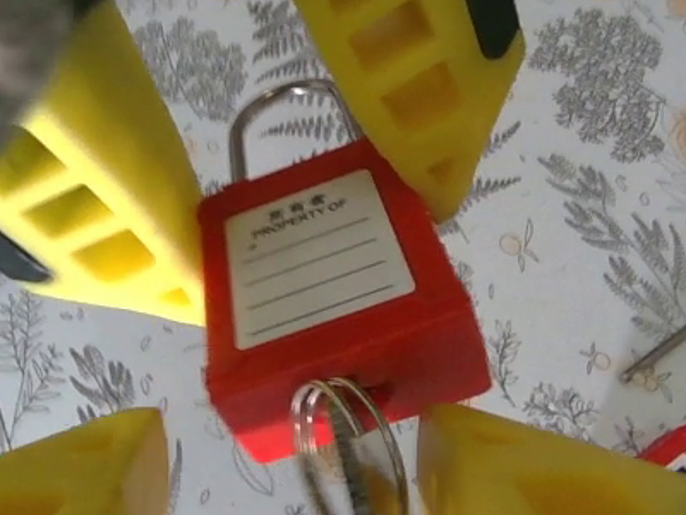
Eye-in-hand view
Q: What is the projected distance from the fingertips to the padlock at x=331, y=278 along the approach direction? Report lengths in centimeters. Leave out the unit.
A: 1.3
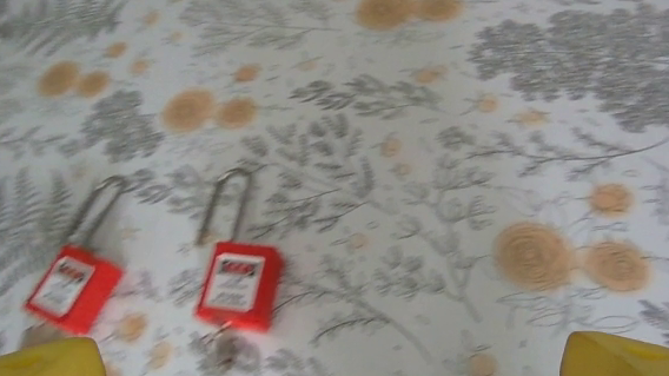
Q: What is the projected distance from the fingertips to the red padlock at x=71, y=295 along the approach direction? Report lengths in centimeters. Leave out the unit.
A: 15.2
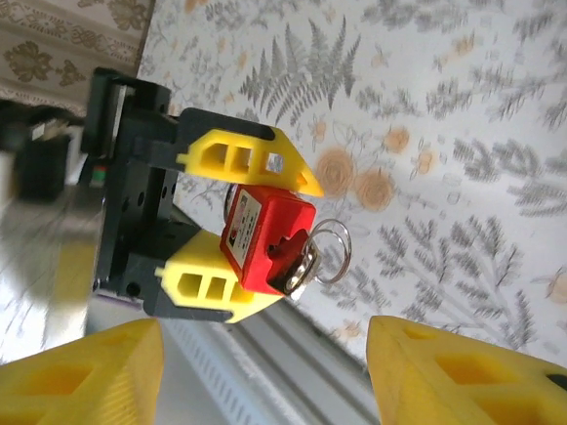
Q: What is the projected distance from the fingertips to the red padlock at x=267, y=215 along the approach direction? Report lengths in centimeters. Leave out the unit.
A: 5.3
